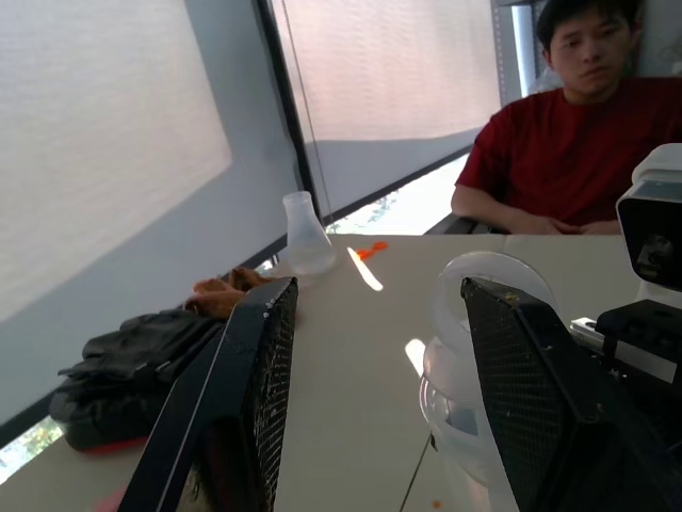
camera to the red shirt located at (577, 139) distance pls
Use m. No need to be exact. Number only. 0.98
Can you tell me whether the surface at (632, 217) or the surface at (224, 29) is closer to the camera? surface at (632, 217)
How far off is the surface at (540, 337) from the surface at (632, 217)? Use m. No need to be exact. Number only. 0.11
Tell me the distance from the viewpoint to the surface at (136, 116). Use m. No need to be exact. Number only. 0.75
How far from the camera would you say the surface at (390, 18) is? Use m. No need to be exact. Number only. 1.21
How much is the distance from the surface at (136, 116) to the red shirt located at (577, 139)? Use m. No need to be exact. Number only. 0.95
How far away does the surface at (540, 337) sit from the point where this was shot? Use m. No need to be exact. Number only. 0.07
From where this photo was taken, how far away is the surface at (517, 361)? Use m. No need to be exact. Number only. 0.07
